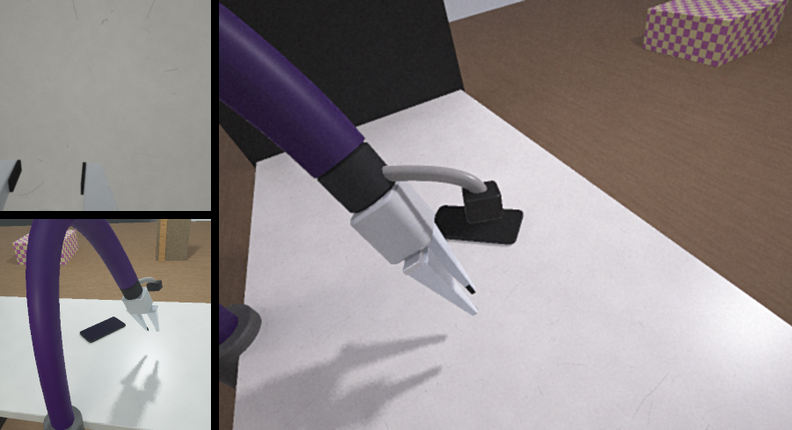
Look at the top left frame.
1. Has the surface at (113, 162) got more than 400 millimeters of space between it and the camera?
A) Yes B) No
B
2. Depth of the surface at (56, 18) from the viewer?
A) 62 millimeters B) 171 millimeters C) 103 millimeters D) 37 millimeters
B
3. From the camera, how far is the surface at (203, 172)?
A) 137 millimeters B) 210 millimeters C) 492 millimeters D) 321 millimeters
B
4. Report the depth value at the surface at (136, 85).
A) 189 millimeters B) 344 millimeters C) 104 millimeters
A
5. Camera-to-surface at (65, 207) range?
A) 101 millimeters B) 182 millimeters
B
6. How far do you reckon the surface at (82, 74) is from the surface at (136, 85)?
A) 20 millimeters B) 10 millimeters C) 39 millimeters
C
